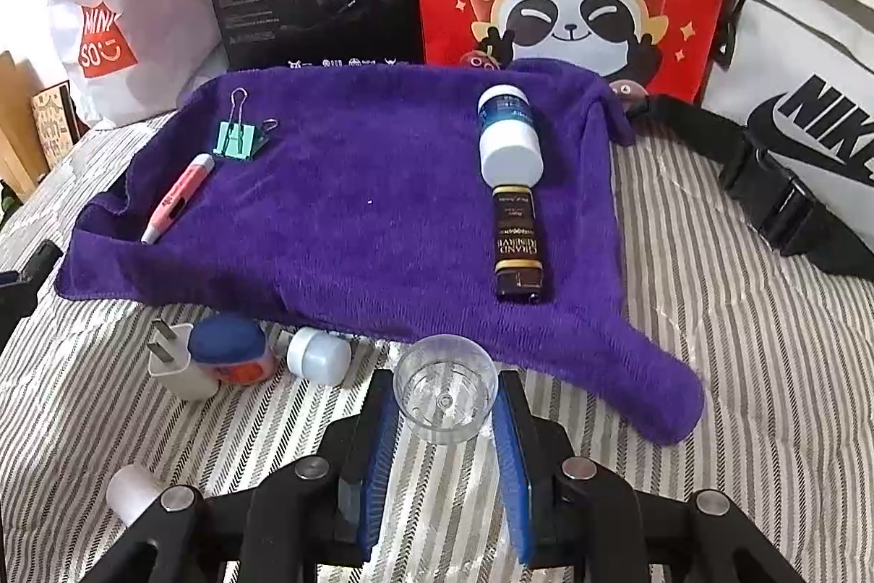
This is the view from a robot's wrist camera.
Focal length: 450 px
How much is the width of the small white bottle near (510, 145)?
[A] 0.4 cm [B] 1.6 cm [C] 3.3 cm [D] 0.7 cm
C
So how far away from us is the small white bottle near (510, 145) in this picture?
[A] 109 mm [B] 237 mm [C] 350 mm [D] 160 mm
B
